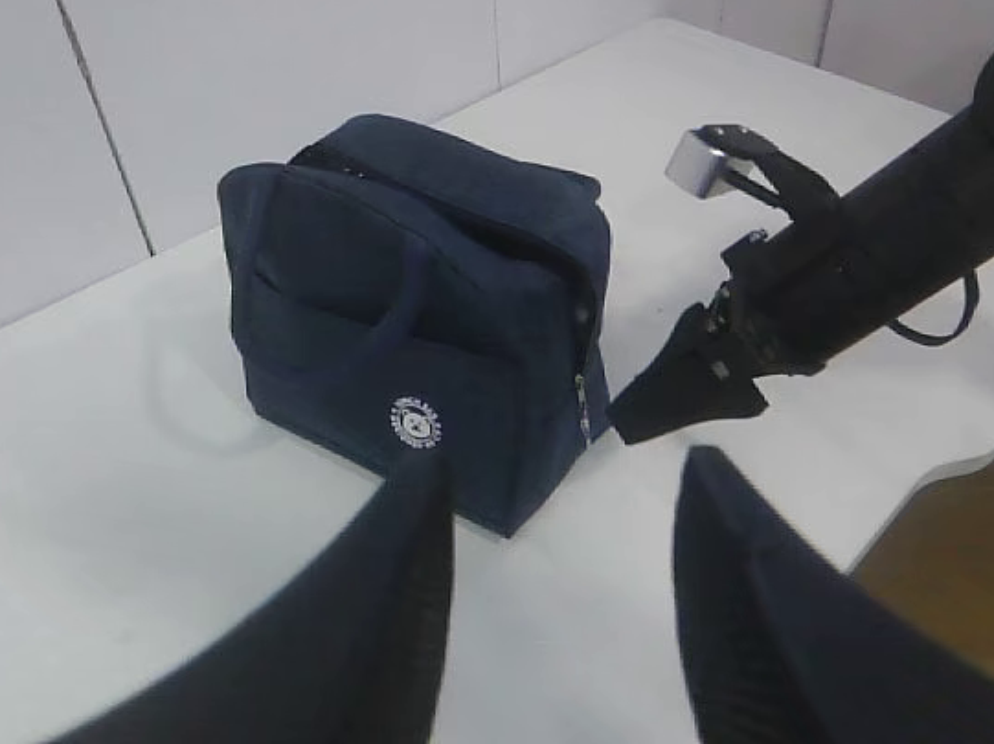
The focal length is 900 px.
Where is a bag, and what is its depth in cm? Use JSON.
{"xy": [419, 305], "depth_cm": 45.0}
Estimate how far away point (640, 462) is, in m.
0.581
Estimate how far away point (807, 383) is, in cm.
63.4
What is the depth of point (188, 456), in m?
0.585
